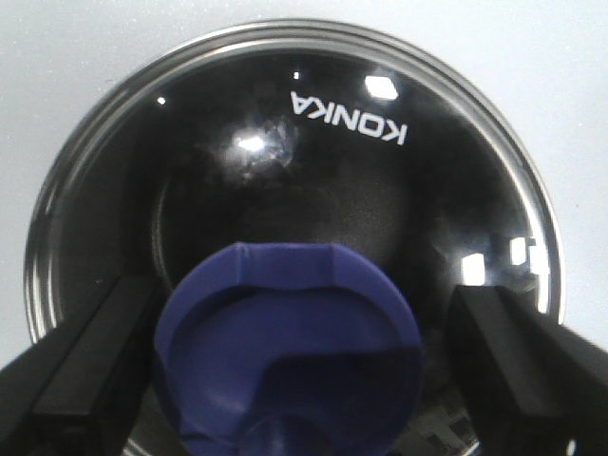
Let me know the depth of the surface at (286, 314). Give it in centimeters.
Approximately 10.3 centimeters.
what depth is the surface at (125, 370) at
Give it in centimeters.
Approximately 8.3 centimeters.
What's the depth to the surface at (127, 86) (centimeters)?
Approximately 14.4 centimeters.
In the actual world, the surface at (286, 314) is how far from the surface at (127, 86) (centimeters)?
Approximately 8.9 centimeters.
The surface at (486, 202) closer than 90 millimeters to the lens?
Nope.
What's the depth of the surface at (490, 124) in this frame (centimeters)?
Approximately 14.0 centimeters.
